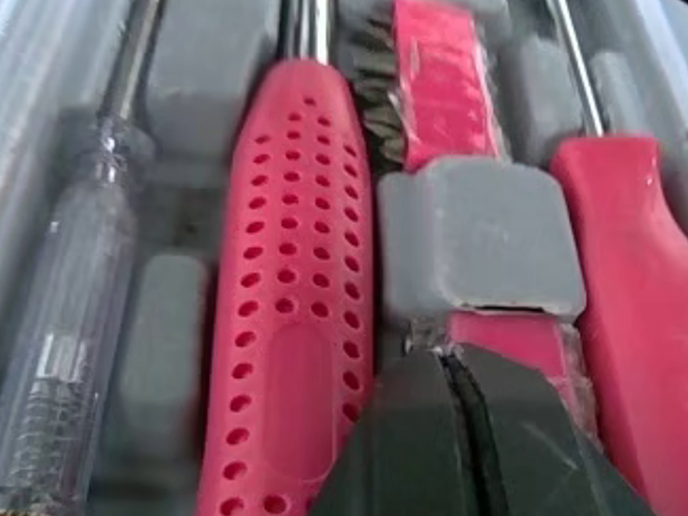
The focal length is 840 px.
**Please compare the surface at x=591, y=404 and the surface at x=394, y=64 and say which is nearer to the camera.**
surface at x=591, y=404

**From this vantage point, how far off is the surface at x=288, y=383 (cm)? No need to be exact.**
9

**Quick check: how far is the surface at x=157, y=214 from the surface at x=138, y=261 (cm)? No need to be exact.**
1

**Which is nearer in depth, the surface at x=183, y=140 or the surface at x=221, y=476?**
surface at x=221, y=476

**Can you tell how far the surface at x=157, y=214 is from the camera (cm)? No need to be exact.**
12

